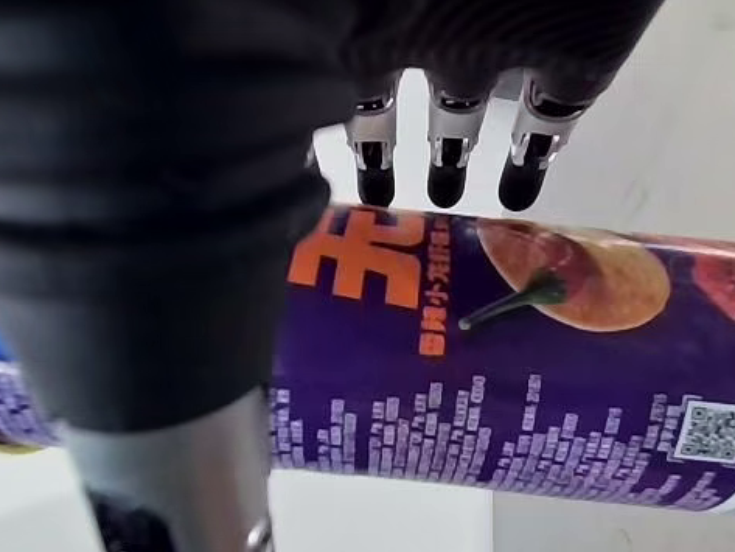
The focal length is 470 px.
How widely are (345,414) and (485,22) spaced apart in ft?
0.255

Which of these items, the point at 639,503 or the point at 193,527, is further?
the point at 639,503

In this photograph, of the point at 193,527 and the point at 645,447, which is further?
the point at 645,447

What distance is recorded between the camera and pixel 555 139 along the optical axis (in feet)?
0.444

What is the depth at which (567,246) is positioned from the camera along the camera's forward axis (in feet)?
0.374

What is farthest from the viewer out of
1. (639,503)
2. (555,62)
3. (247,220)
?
(639,503)

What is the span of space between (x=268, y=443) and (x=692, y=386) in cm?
8.9

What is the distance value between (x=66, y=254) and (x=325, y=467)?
0.080m

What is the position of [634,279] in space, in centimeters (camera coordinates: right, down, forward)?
(6.2, 0.1, 11.0)

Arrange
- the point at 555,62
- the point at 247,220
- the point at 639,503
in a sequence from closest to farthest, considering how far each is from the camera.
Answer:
the point at 247,220 < the point at 555,62 < the point at 639,503

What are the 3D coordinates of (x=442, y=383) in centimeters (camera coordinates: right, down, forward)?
(1.6, 2.3, 10.0)

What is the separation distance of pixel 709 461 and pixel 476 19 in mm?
101

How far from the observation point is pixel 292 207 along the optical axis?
0.056 metres

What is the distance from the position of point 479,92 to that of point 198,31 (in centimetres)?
8.3

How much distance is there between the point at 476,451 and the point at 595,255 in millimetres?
55

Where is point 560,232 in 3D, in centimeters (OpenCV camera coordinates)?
(4.8, -1.1, 11.8)

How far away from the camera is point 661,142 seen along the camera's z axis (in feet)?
1.176

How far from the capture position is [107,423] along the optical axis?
2.17 inches

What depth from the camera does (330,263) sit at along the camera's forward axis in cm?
10.6

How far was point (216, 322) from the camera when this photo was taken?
0.177 feet

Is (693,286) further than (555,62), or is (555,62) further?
(693,286)

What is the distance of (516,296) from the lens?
0.345ft

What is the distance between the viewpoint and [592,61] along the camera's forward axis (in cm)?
8.2
